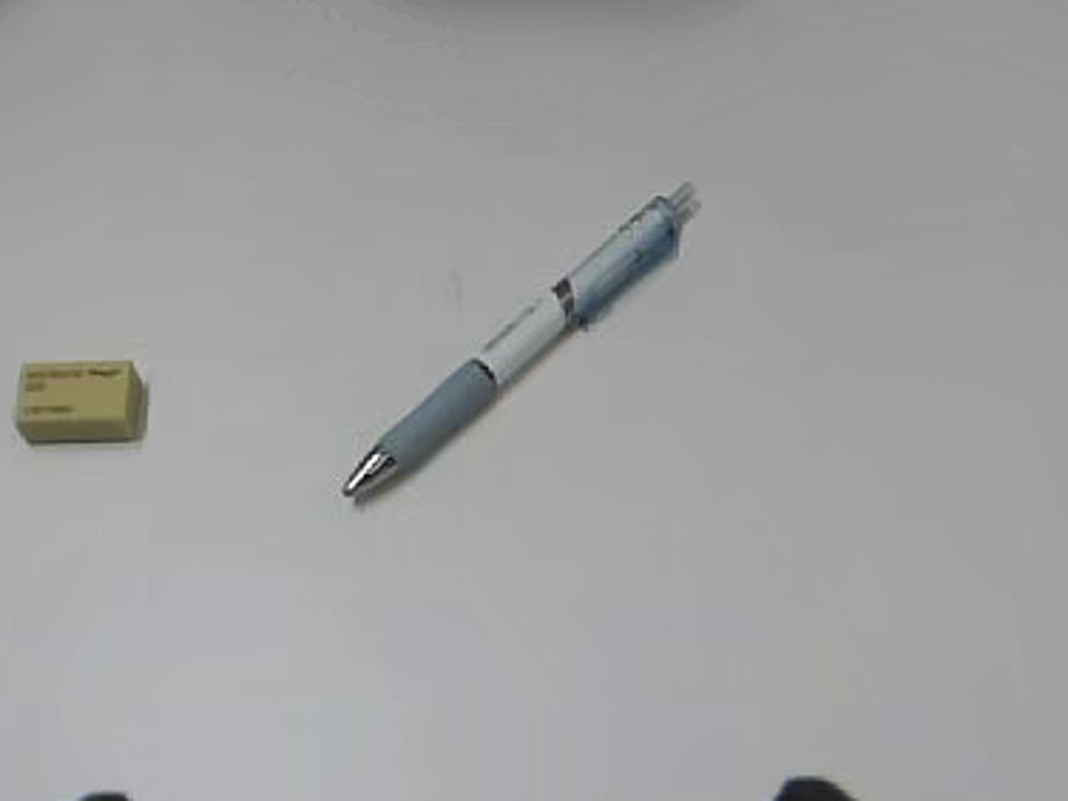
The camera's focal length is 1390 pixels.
- Suppose the eraser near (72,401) gets nudged to the right in the picture; would it end up more centred?
- yes
- Which image direction, right or left, takes a centred tool away from the eraser?
- right
